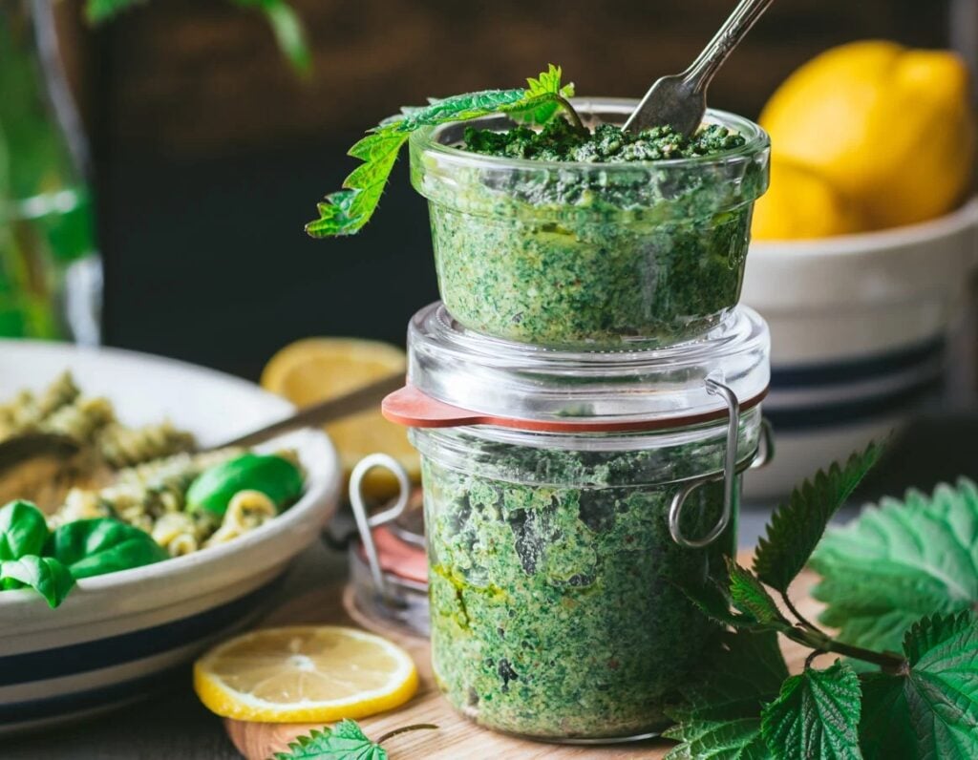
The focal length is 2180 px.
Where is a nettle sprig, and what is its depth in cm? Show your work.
Position in the image: (433, 115)
Endpoints: (306, 228), (562, 73)
Apparent span = √((562 − 306)² + (228 − 73)²) = 299 px
Physical span ≈ 6.0 cm
Depth = focal length × physical span / apparent span = 2180 × 6.0 / 299 = 43.7 cm
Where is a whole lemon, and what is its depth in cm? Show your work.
Position in the image: (877, 132)
Endpoints: (765, 109), (972, 152)
Apparent span = √((972 − 765)² + (152 − 109)²) = 211 px
Physical span ≈ 6.2 cm
Depth = focal length × physical span / apparent span = 2180 × 6.2 / 211 = 64.1 cm
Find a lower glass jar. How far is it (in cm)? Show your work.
Position in the image: (569, 571)
Endpoints: (493, 727), (640, 433)
Apparent span = √((640 − 493)² + (727 − 433)²) = 329 px
Physical span ≈ 6.7 cm
Depth = focal length × physical span / apparent span = 2180 × 6.7 / 329 = 44.4 cm
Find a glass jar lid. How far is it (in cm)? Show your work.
Position in the image: (578, 378)
Endpoints: (388, 402), (769, 375)
Apparent span = √((769 − 388)² + (402 − 375)²) = 382 px
Physical span ≈ 7.7 cm
Depth = focal length × physical span / apparent span = 2180 × 7.7 / 382 = 43.9 cm
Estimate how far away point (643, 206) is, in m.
0.419
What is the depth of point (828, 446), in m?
0.621
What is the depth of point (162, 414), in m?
0.609
